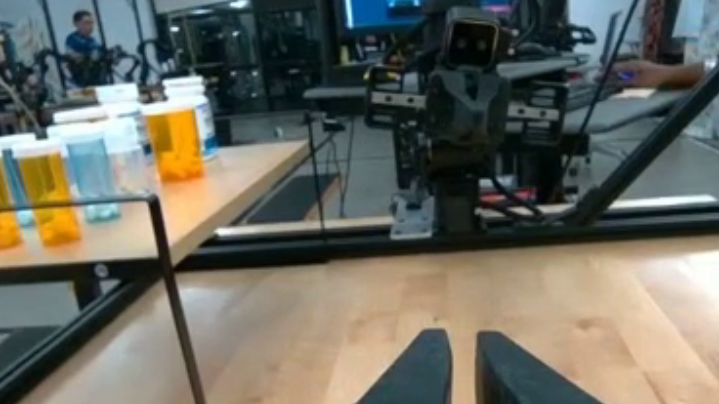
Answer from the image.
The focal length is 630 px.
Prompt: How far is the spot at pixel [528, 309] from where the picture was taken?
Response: Maybe 0.565 meters.

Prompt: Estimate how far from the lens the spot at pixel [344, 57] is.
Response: I'd say 1.466 meters.

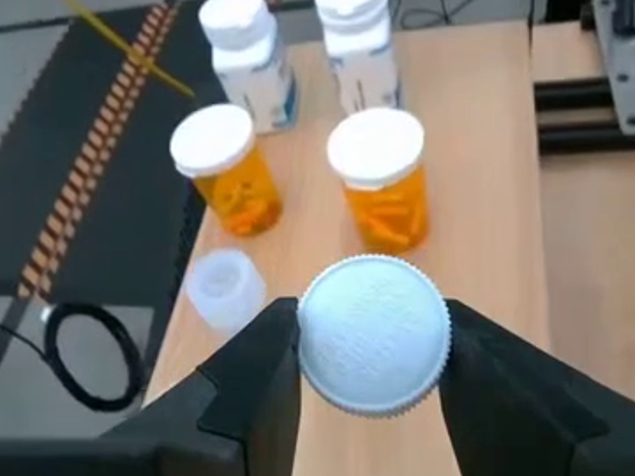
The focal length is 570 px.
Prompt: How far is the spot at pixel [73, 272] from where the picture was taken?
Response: Maybe 1.675 meters.

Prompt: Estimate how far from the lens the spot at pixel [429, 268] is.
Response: I'd say 0.289 meters.

